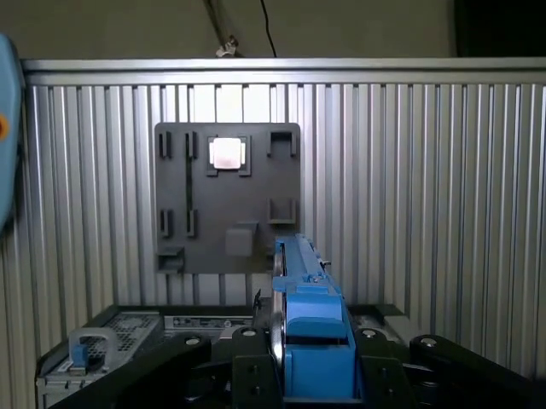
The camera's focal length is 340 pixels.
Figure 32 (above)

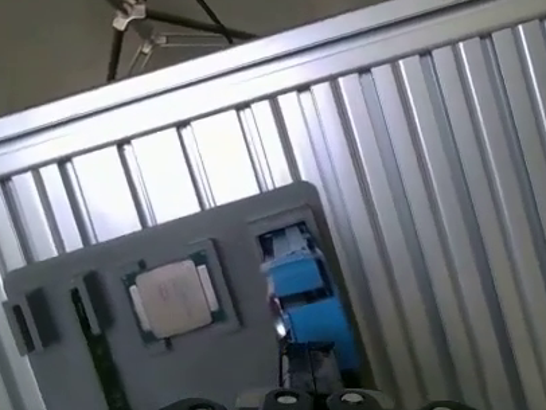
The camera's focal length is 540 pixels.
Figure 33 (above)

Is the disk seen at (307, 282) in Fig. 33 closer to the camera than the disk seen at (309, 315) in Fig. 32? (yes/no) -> no
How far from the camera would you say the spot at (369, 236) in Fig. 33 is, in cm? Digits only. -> 34.6
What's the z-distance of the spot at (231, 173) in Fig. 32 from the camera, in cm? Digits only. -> 48.3
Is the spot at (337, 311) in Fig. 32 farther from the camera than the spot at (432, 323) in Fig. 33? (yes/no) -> no
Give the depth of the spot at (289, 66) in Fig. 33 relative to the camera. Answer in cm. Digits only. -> 34.0
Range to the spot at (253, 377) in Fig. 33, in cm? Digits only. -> 33.8
